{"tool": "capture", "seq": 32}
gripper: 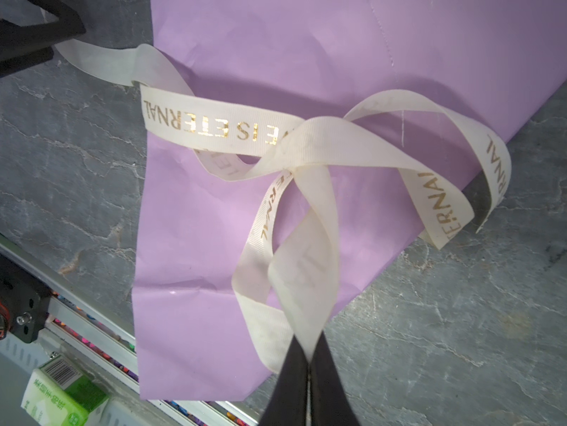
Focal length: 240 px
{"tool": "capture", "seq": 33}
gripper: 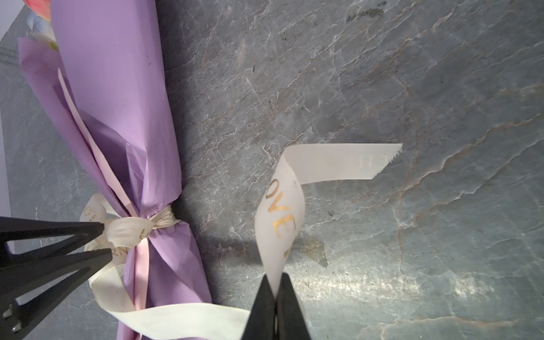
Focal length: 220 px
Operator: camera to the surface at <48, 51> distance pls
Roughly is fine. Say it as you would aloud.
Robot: twenty-nine centimetres
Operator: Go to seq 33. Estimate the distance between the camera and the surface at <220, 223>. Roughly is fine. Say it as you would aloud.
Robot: twenty-four centimetres
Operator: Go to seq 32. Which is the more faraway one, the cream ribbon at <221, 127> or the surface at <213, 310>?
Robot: the surface at <213, 310>
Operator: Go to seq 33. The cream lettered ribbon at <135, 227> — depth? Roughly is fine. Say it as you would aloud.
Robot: twenty centimetres
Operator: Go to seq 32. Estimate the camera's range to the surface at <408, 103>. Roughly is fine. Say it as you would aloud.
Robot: twelve centimetres
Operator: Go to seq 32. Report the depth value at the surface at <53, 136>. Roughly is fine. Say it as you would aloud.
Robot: twenty-five centimetres
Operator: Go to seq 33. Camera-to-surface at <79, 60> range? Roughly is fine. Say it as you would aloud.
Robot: nineteen centimetres
